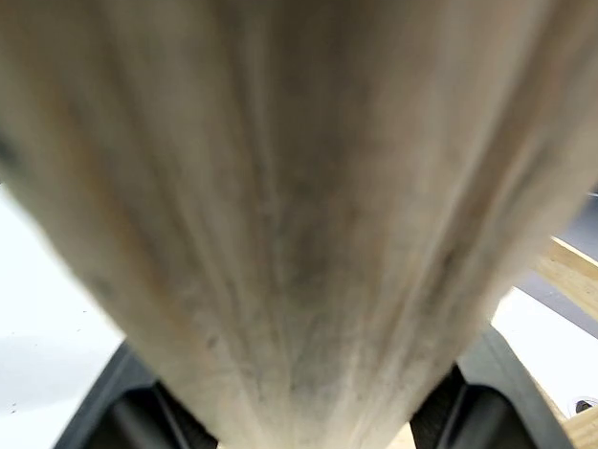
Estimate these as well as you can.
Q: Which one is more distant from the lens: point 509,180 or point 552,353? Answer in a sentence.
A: Checking point 509,180 against point 552,353, the farther from the camera turns out to be point 552,353.
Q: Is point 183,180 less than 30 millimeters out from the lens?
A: Nope.
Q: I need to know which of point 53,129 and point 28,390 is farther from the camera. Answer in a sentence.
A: Looking at point 53,129 and point 28,390, the one further back is point 28,390.
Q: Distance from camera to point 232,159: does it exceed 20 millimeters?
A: Yep.
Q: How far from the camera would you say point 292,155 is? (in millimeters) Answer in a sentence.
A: The camera sees point 292,155 at a depth of 42 millimeters.
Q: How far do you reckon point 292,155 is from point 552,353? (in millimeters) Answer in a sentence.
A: Measured point to point, point 292,155 and point 552,353 are 346 millimeters apart.
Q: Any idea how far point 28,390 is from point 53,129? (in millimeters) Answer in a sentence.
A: The segment joining point 28,390 and point 53,129 has a length of 246 millimeters.
